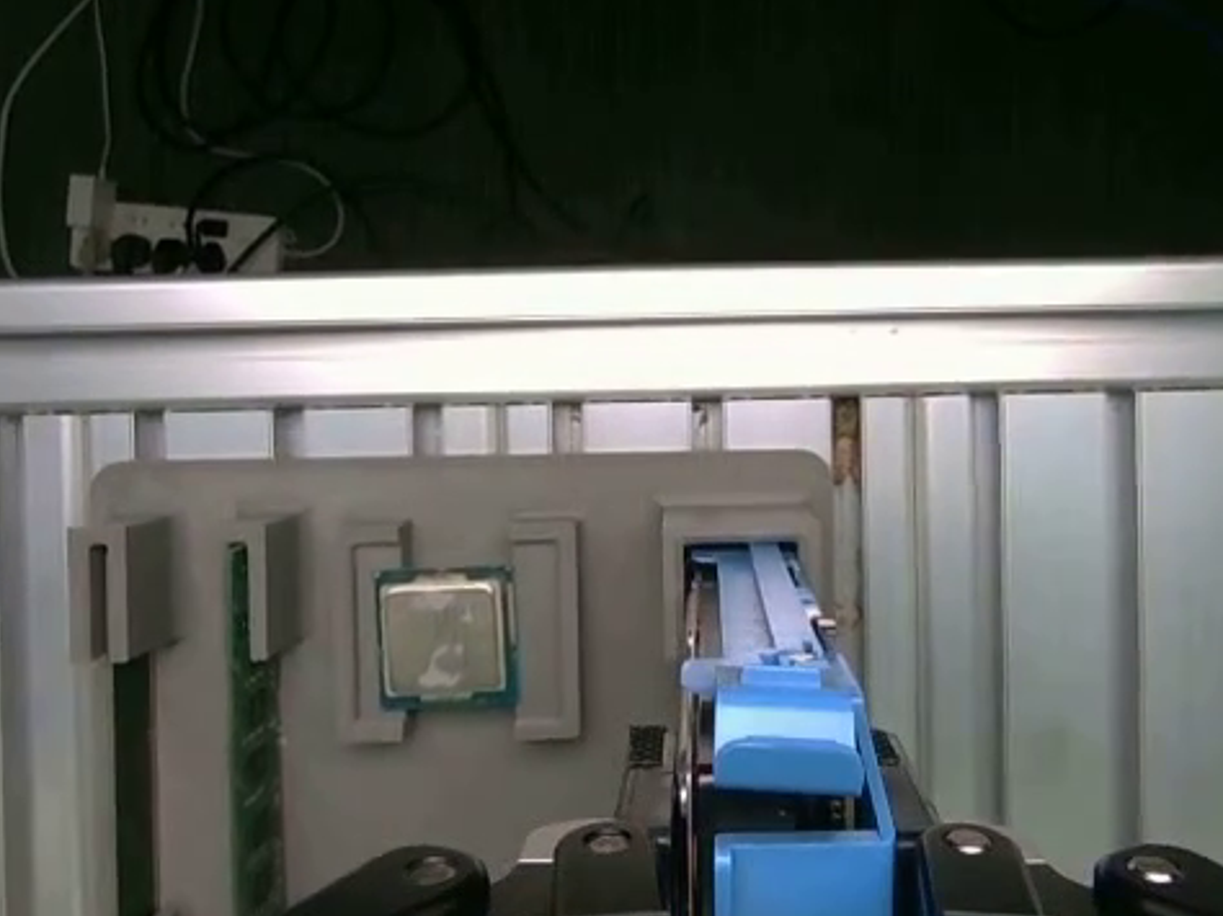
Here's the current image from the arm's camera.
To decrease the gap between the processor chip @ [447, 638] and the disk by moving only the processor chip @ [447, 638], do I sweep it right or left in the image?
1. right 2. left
1.
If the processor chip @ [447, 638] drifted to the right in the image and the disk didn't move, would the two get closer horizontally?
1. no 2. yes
2.
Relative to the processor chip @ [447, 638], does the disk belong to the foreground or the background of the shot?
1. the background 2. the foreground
2.
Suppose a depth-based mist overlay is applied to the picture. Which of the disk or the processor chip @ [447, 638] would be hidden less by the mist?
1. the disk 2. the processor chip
1.
